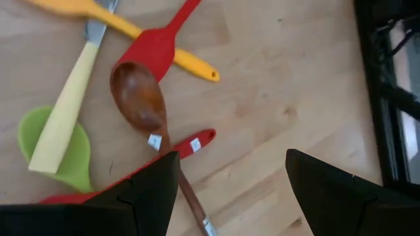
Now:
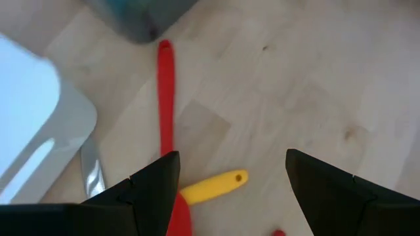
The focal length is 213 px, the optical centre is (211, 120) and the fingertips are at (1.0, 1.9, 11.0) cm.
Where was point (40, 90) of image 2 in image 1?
out of view
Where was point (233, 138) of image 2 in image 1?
[225, 50]
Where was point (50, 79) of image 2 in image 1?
out of view
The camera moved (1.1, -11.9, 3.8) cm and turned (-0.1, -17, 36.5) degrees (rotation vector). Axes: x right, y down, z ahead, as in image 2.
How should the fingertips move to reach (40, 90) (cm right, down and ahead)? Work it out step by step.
Match in image 1: out of view, so can't triangulate
Depth by eye ≈ 11.9 cm
Right of the camera = (x − centre x) × depth ÷ focal length = (40 − 211) × 11.9 ÷ 213 = -9.6 cm
Down from the camera = (y − centre y) × depth ÷ focal length = (90 − 120) × 11.9 ÷ 213 = -1.7 cm
From the fingertips = (right, down, depth) − fingertips = (-9.6, -1.7, 11.9) − (1.0, 1.9, 11.0) = (-10.6, -3.6, 0.9) cm
Between the fingers? no
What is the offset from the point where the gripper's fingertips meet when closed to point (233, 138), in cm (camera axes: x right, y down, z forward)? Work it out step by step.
Match in image 1: (225, 50)
Lens distortion: small
Corrected for the turn = (225, 50) rotated by (0.1, 17, -36.5) degrees = (240, 33)
Shift in y = 33 − 138 = -105 px
Pixels from centre = 33 − 120 = -87 px
Depth = (focal length × move down − pixels from centre × move ahead) ÷ shift = (213 × (-11.9) − (-87) × 3.8) ÷ (-105) = (-2534.7 − (-330.6)) ÷ (-105) = -2204.1 ÷ (-105) = 21.0 cm
Right of the camera = (x − centre x) × depth ÷ focal length = (233 − 211) × 21.0 ÷ 213 = 2.2 cm
Down from the camera = (y − centre y) × depth ÷ focal length = (138 − 120) × 21.0 ÷ 213 = 1.8 cm
From the fingertips = (right, down, depth) − fingertips = (2.2, 1.8, 21.0) − (1.0, 1.9, 11.0) = (1.2, -0.1, 10.0) cm
Between the fingers? no
